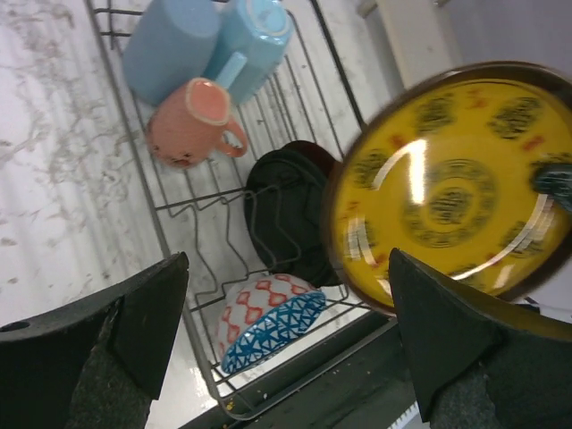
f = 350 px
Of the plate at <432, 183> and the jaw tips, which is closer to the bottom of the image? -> The jaw tips are nearer the bottom of the image than the plate at <432, 183>.
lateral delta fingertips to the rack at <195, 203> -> 0.106 m to the left, roughly.
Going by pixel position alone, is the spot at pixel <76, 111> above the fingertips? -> Yes.
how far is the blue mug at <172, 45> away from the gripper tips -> 0.244 m.
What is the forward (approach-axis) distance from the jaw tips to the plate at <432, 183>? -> 0.054 m along the approach axis.
